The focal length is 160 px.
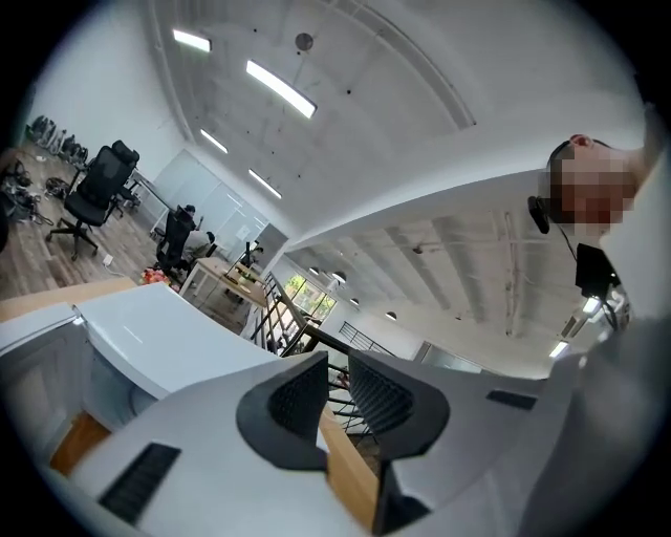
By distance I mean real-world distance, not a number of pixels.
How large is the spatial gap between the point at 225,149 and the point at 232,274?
13.947ft

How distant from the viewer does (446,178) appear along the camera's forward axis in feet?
2.881

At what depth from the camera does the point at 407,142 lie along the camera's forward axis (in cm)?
178.9

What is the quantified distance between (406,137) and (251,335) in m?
3.745

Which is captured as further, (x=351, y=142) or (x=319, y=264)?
(x=319, y=264)

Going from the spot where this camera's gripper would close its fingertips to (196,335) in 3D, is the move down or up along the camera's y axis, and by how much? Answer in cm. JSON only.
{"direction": "down", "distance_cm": 7.8}

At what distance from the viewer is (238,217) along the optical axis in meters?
4.505

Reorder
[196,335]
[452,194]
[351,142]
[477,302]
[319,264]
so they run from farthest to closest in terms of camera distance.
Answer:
1. [319,264]
2. [477,302]
3. [351,142]
4. [452,194]
5. [196,335]

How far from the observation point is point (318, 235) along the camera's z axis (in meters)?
2.915

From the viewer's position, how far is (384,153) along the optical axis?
2180mm

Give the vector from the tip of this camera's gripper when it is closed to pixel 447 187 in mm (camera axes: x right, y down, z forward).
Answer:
(665, -573, 680)

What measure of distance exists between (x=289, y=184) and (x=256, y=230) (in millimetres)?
1884

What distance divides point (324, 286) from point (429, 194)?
6.838 meters

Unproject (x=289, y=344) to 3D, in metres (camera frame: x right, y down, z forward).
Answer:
(-0.372, 0.574, 1.159)

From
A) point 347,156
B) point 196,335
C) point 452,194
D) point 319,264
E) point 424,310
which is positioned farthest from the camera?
point 319,264

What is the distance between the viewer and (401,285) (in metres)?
5.719

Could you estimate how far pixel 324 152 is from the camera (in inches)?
113.67

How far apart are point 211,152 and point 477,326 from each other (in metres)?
10.683

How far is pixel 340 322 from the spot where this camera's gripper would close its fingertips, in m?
7.696

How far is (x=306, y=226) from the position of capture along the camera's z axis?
5499mm

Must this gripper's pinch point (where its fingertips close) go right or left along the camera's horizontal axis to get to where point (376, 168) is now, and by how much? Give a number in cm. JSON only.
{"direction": "right", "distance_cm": 70.6}

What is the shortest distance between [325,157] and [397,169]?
165.4cm

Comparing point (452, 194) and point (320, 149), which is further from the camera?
point (320, 149)

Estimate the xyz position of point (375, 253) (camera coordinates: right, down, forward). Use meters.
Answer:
(1.246, -0.599, 5.007)

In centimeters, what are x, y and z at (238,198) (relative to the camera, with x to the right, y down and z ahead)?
(-320.9, -238.4, 441.2)

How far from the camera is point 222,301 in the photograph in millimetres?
2841

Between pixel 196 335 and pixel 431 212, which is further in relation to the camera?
pixel 431 212
